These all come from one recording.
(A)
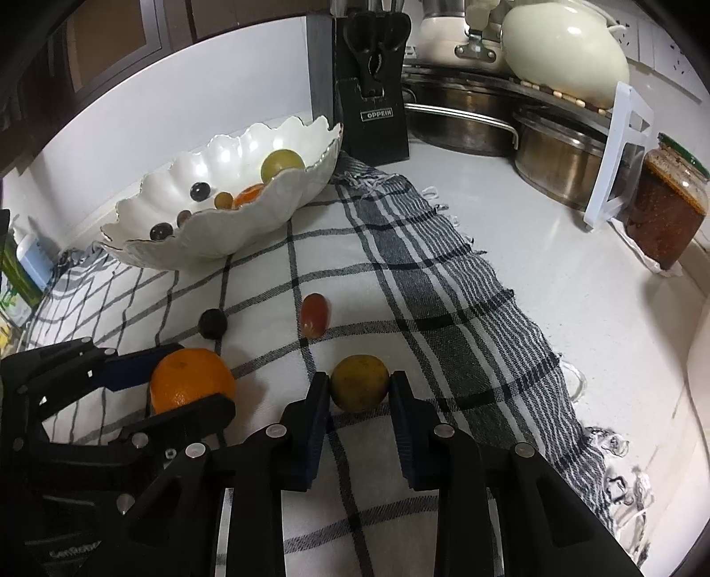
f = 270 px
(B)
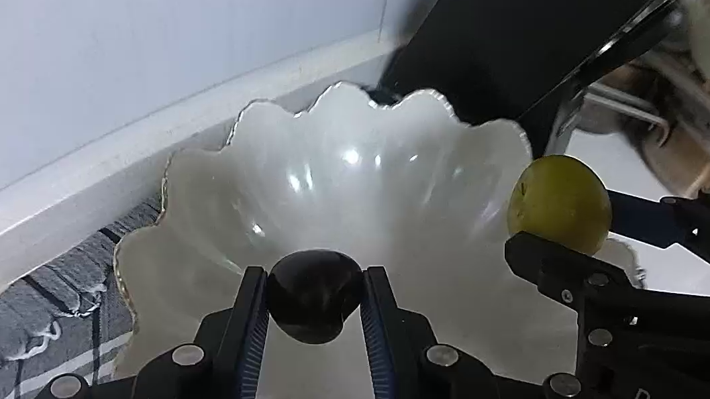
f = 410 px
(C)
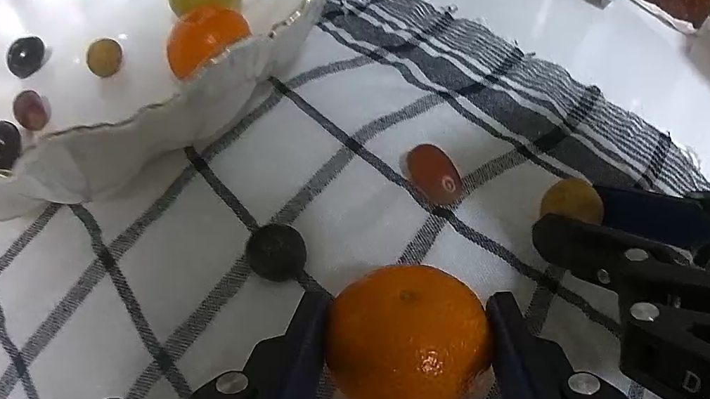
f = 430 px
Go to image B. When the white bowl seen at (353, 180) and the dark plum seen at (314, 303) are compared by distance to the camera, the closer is the dark plum.
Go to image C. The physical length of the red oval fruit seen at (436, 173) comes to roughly 30mm.
